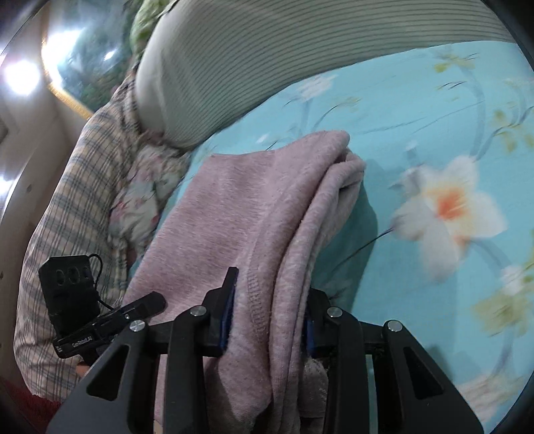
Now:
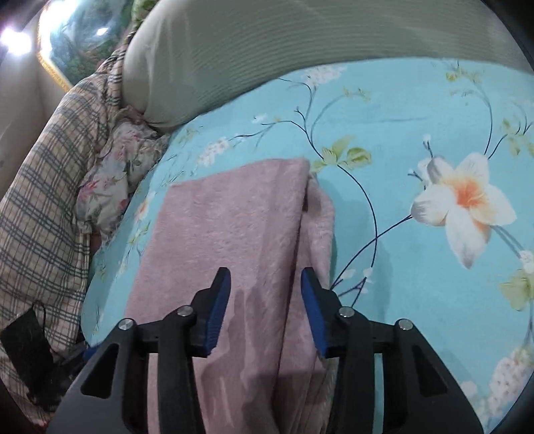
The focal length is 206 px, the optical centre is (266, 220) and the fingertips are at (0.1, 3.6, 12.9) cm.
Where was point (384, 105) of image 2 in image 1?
[371, 113]
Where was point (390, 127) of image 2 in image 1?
[376, 137]
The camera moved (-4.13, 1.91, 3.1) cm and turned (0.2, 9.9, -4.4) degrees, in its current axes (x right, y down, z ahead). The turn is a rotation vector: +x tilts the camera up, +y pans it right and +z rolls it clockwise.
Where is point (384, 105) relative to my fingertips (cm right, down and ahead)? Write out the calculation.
Same point in image 1: (371, 113)
Lens distortion: too large to triangulate
Depth ~ 19.3 cm
Right of the camera ~ 14.5 cm
Down from the camera ~ -14.2 cm
Offset = (right, down, depth) - fingertips = (14.5, -14.2, 19.3) - (0.1, 3.6, 12.9) = (14.4, -17.8, 6.4) cm
Would closing now pinch that exact spot? no
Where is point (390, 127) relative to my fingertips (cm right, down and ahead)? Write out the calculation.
Same point in image 1: (376, 137)
Lens distortion: too large to triangulate
Depth ~ 18.0 cm
Right of the camera ~ 13.8 cm
Down from the camera ~ -10.4 cm
Offset = (right, down, depth) - fingertips = (13.8, -10.4, 18.0) - (0.1, 3.6, 12.9) = (13.7, -14.0, 5.1) cm
Would closing now pinch that exact spot? no
